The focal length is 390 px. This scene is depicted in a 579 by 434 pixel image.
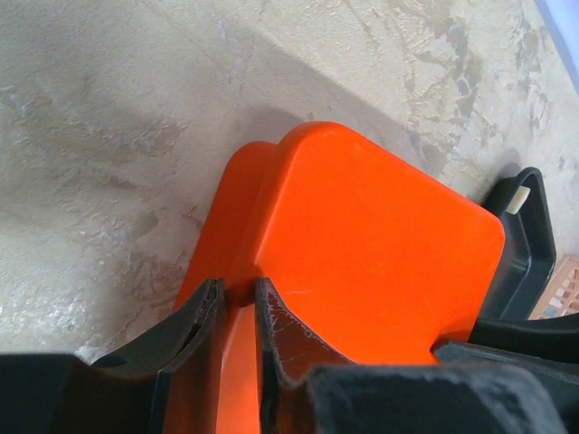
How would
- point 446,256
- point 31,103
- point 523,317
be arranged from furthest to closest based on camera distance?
point 523,317, point 446,256, point 31,103

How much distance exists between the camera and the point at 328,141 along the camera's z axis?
152 mm

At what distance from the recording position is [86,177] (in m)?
0.156

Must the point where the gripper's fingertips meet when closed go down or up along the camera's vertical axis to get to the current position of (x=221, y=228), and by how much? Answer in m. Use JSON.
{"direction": "up", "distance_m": 0.021}

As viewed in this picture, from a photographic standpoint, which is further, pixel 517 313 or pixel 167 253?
pixel 517 313

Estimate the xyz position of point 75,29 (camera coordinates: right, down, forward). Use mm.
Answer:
(-80, -70, 139)

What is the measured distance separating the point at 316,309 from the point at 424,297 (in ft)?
0.254

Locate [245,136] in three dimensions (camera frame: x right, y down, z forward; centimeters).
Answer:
(-2.3, -4.1, 20.1)

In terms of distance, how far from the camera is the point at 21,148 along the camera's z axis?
0.138 meters

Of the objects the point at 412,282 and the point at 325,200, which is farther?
the point at 412,282

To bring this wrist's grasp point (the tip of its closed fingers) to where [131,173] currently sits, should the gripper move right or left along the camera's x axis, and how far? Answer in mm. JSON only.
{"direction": "left", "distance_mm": 51}

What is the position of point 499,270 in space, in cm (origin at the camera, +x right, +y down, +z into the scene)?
(25.6, 6.6, 49.2)

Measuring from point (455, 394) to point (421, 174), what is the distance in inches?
6.69

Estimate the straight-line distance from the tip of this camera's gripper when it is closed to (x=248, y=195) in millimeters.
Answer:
41

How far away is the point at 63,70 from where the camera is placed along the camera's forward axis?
140 mm

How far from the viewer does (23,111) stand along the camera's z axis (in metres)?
0.136

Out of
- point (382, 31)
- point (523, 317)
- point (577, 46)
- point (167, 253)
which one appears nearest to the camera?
point (167, 253)

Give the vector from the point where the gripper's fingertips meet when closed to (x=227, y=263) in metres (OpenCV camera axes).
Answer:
(-0.007, -0.007, 0.016)

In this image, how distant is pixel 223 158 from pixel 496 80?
10.84 inches

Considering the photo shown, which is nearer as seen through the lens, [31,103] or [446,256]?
[31,103]

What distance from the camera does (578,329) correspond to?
258 mm

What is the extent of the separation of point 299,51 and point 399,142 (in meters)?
0.112

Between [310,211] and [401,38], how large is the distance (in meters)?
0.164

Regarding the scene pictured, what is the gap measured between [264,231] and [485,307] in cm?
44.4

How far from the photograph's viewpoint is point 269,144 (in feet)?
0.639

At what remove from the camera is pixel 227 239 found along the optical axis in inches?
6.75

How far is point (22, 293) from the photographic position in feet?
0.498
